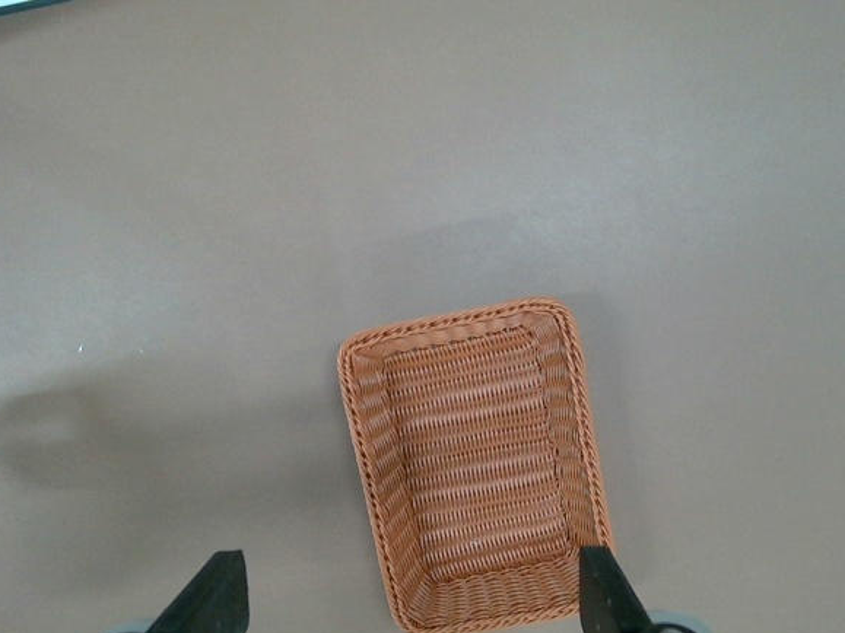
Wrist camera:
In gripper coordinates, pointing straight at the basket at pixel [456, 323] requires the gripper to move up.
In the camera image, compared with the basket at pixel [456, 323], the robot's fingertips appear lower.
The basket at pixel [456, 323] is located 42 centimetres from the end effector's fingertips.
